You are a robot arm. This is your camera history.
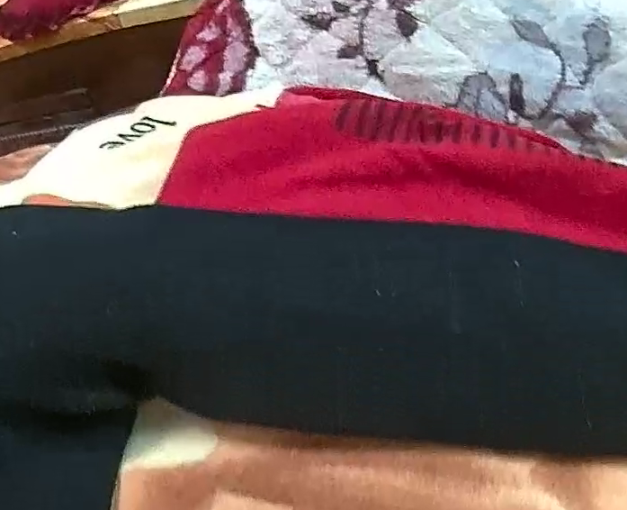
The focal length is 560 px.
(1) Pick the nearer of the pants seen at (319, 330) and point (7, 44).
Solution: the pants seen at (319, 330)
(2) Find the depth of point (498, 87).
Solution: 13.9 inches
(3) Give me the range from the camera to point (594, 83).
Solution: 13.0 inches
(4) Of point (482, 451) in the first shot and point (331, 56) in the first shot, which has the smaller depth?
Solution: point (482, 451) in the first shot
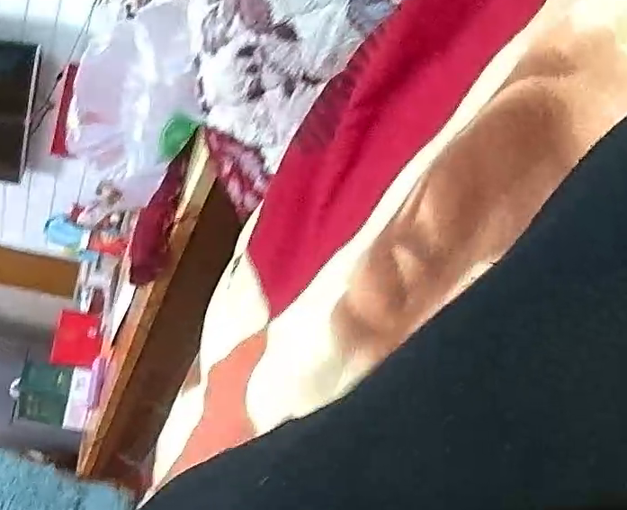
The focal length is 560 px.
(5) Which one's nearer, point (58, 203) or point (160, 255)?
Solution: point (160, 255)
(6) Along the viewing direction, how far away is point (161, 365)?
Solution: 44.0 inches
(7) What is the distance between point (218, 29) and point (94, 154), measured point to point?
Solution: 20.0 inches
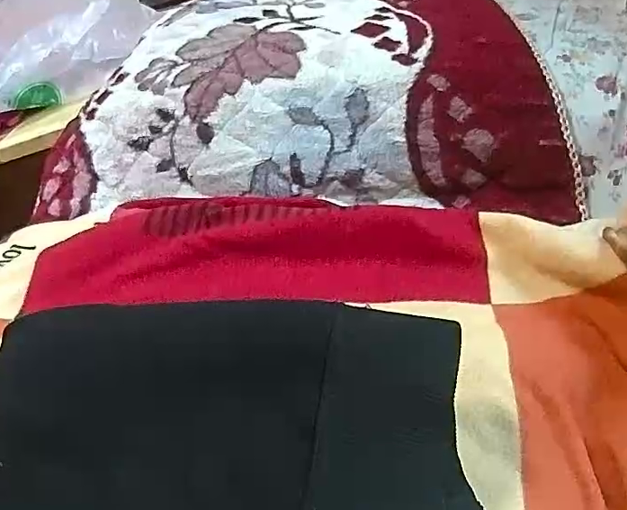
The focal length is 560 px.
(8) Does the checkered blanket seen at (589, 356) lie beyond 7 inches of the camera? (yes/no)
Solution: yes
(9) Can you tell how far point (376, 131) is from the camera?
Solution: 17.7 inches
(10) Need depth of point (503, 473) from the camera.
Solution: 9.0 inches
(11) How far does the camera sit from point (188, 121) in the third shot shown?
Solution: 19.0 inches
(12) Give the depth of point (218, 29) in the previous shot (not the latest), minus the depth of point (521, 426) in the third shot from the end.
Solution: 12.5 inches
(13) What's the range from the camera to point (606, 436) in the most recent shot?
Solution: 9.4 inches
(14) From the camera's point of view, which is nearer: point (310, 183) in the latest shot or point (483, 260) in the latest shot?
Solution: point (483, 260) in the latest shot
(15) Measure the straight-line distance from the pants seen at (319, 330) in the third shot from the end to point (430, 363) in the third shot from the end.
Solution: 1.5 inches
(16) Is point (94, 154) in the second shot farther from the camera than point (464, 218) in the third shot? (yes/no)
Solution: yes
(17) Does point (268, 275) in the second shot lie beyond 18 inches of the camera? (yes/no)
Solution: no
